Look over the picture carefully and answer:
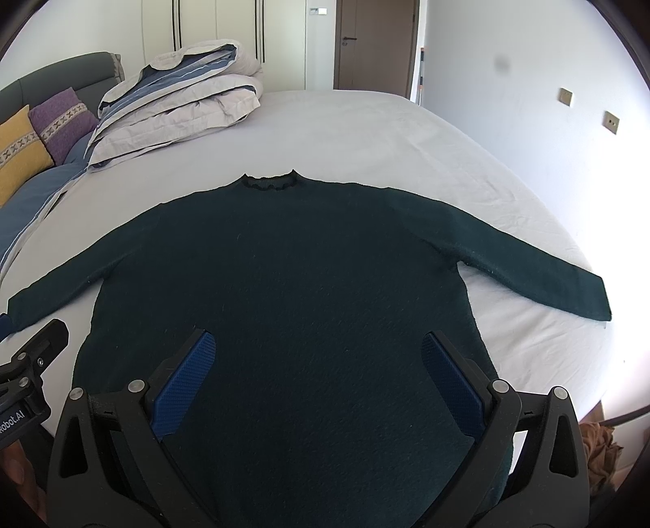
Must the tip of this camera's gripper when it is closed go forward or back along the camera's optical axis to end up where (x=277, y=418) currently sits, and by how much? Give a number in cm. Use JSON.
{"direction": "forward", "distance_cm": 7.2}

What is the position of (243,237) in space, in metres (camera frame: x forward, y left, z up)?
(0.360, 0.115, 0.047)

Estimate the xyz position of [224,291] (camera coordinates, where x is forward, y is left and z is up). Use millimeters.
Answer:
(298, 120, -27)

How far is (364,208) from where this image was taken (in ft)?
1.333

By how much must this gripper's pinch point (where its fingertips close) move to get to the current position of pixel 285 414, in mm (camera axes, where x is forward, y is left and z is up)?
(76, 33, -98)

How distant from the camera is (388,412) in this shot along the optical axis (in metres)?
0.208

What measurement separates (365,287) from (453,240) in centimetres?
18.5

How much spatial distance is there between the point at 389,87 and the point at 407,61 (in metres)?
0.490

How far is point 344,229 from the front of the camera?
0.370 metres

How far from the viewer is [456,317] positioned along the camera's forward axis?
11.11 inches

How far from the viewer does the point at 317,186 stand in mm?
456

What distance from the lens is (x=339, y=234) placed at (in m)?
0.364

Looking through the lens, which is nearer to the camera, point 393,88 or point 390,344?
point 390,344

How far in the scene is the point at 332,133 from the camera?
2.295 ft

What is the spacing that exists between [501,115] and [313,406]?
2.235 metres

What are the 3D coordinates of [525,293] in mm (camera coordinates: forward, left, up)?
(302, -324, -39)

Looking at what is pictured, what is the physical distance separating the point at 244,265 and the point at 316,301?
111 mm

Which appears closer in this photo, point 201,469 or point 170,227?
point 201,469

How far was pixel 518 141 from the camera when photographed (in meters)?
1.226

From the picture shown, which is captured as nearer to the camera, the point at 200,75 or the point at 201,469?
the point at 201,469

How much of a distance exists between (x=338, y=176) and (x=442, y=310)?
35.0 cm

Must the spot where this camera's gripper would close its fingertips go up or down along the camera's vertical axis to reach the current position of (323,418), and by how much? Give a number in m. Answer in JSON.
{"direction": "down", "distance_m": 0.101}

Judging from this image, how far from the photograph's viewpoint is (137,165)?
1.990 feet

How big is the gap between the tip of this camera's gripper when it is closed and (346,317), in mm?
153

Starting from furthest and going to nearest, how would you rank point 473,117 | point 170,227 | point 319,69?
point 319,69
point 473,117
point 170,227

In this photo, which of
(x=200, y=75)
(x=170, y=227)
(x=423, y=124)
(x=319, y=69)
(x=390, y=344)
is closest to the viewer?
(x=390, y=344)
